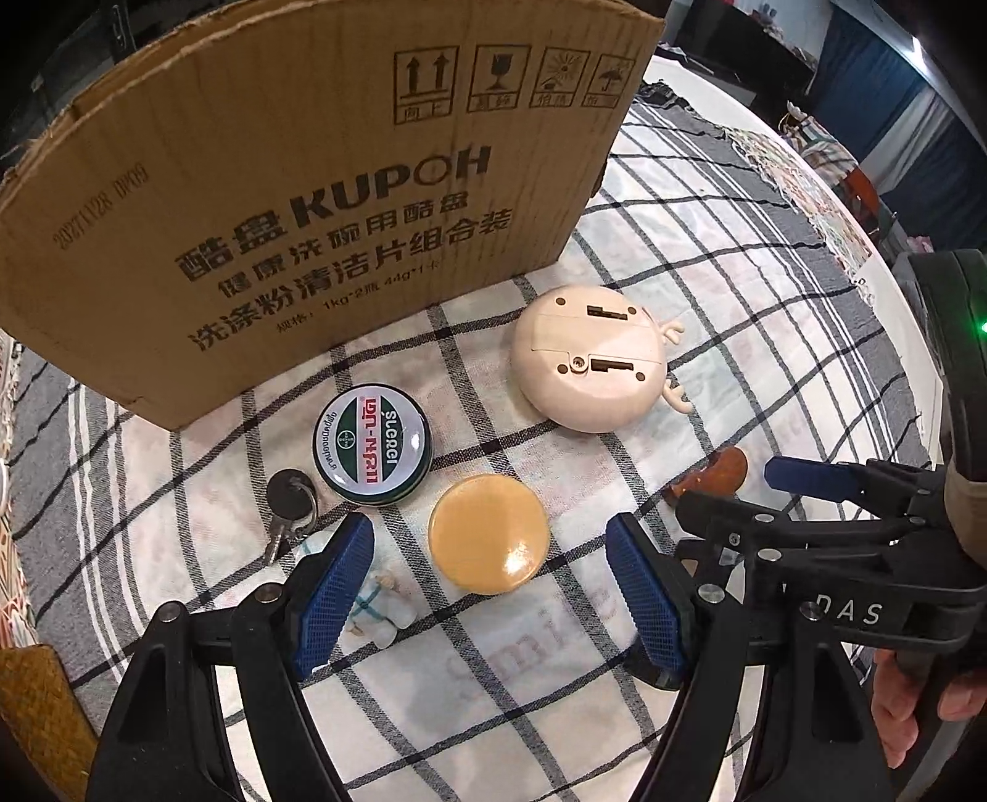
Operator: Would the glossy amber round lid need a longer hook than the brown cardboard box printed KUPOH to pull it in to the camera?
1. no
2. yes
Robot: 2
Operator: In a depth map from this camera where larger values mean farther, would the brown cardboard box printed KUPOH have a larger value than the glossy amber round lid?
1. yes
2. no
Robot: 2
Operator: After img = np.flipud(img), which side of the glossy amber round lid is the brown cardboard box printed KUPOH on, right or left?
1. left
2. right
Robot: 1
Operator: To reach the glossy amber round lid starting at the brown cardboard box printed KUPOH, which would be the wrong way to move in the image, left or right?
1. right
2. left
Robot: 2
